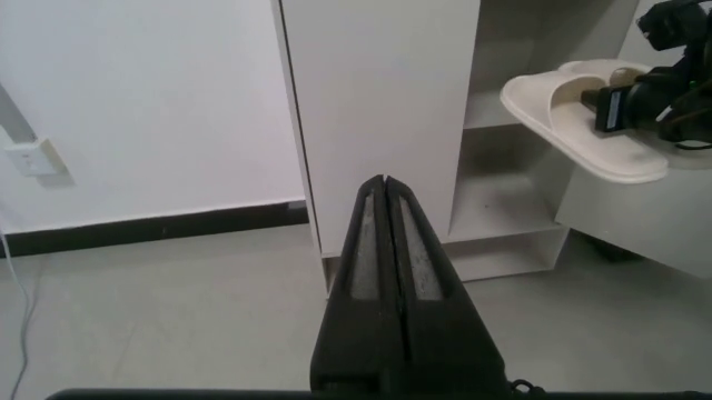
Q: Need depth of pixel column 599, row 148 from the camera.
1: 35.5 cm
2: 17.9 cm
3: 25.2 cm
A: 1
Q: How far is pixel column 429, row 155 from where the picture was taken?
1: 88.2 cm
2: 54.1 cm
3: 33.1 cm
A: 2
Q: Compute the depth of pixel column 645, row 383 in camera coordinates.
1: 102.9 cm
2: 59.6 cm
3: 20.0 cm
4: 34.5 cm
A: 2
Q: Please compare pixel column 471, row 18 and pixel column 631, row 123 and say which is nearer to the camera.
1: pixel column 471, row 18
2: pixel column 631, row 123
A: 2
